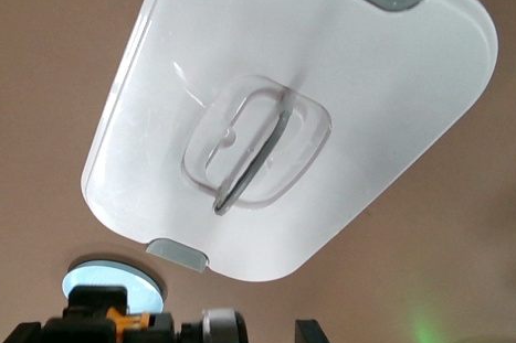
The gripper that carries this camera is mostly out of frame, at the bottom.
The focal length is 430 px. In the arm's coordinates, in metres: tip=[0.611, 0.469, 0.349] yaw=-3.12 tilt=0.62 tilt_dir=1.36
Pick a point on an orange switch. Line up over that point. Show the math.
Orange switch: at (129, 320)
Where the gripper would land: (168, 329)
Gap right in the image ≈ -0.015 m
Gap up in the image ≈ 0.001 m
Image right, in the arm's axes = (cos(yaw), sin(yaw)) = (cos(-3.12), sin(-3.12)) = (-1.000, -0.022)
Image up, in the arm's axes = (-sin(yaw), cos(yaw)) = (0.022, -1.000)
Move = gap right × image right + gap up × image up = -0.015 × (-1.000, -0.022) + 0.001 × (0.022, -1.000) = (0.015, -0.001) m
Goal = tip + move = (0.611, 0.469) + (0.015, -0.001) = (0.626, 0.468) m
Distance to move = √(0.015² + (-0.001)²) = 0.015 m
Lined up to begin with (within 0.02 m)? 0.015 < 0.02, so yes
